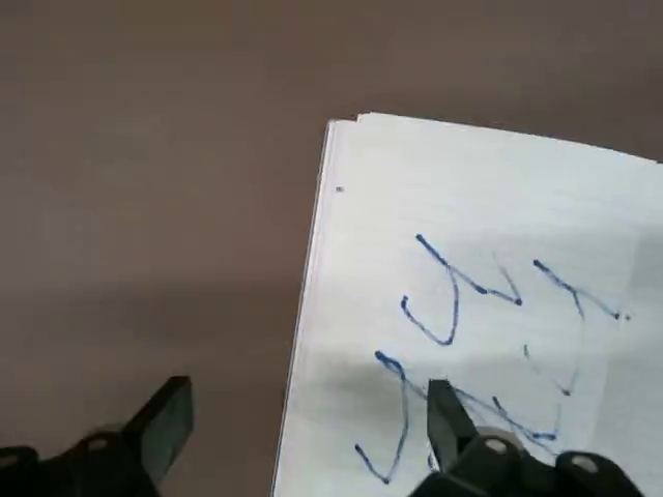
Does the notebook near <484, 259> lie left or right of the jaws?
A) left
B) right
B
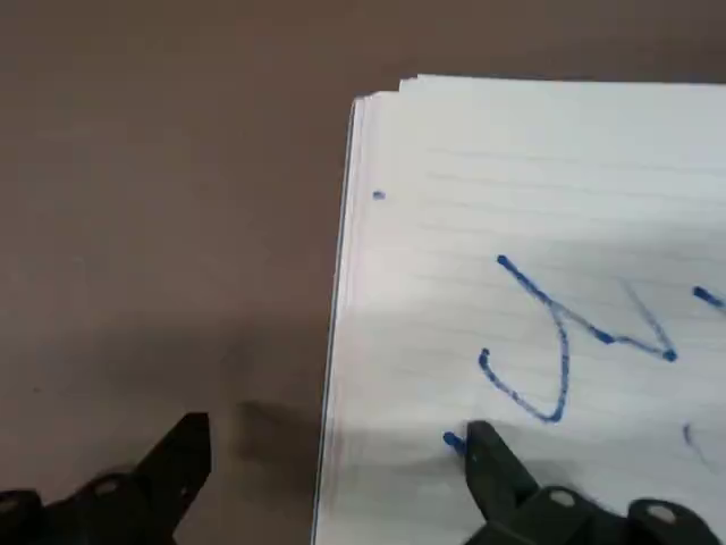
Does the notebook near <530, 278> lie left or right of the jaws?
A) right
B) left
A
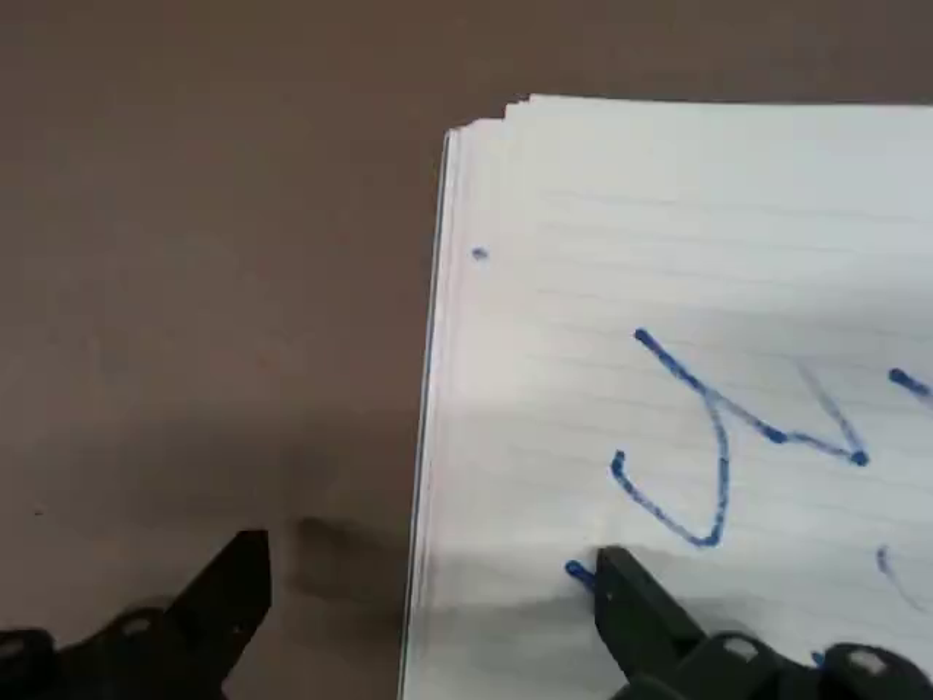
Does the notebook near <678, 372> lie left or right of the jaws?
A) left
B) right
B
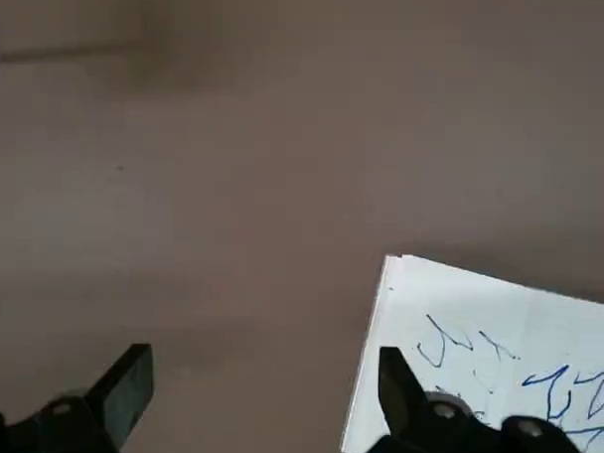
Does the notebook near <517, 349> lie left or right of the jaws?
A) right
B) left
A
